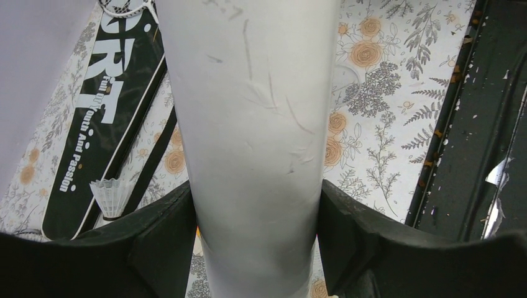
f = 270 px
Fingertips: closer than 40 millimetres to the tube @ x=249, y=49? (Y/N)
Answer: N
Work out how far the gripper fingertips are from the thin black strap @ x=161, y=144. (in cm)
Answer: about 33.9 centimetres
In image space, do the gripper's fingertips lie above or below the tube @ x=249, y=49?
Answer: below
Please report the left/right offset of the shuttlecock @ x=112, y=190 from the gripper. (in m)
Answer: 0.241 metres to the left
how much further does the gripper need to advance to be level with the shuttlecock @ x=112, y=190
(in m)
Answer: about 0.143 metres
